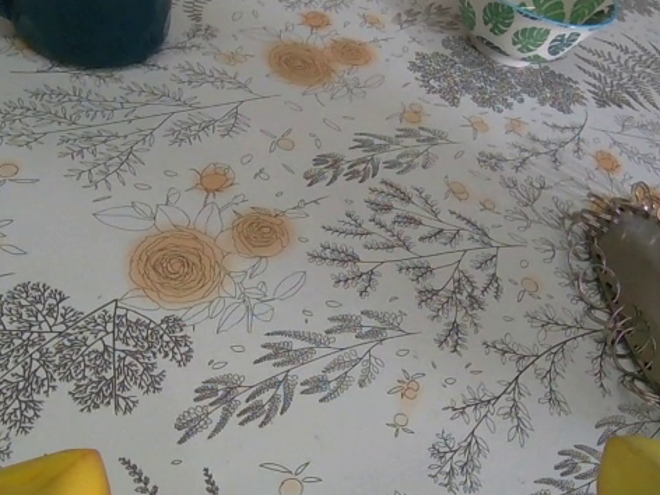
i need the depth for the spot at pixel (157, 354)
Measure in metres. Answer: 0.208
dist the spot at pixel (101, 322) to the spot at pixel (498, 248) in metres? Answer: 0.196
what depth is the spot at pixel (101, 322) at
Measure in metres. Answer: 0.211
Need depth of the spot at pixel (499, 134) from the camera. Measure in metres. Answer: 0.352
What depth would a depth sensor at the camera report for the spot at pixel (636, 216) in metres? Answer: 0.333
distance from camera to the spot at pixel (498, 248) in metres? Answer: 0.287
